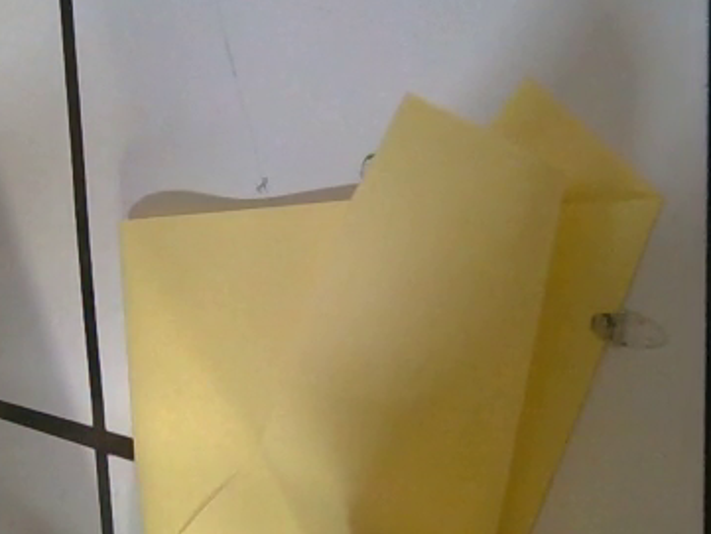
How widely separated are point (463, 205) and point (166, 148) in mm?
53

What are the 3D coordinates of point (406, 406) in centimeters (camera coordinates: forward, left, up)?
(8.2, -0.5, -1.5)

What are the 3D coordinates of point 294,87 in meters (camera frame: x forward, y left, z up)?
(0.095, 0.007, 0.022)

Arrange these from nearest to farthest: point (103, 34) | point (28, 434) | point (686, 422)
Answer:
1. point (686, 422)
2. point (103, 34)
3. point (28, 434)

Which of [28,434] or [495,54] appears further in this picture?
[28,434]

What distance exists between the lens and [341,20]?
3.51 inches

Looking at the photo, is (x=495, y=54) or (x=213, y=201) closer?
(x=495, y=54)

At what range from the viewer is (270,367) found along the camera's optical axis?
0.320ft

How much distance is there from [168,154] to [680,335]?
0.074 m

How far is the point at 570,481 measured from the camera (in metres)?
0.075

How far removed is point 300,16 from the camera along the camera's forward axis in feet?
0.306

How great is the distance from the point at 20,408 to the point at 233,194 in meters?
0.077

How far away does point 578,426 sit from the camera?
0.243ft

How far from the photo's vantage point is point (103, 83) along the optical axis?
0.396 feet

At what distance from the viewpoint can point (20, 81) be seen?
0.138 m

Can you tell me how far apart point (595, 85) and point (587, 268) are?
0.016 metres

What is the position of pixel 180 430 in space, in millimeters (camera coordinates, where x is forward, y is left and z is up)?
(111, 25, -24)

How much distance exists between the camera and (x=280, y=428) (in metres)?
0.095

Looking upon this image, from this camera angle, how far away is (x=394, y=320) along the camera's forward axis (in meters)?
0.081

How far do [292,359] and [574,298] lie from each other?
3.6cm

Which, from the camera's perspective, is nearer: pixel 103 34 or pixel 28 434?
pixel 103 34

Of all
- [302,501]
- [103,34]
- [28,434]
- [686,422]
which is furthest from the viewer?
[28,434]

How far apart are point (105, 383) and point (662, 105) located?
0.319 ft
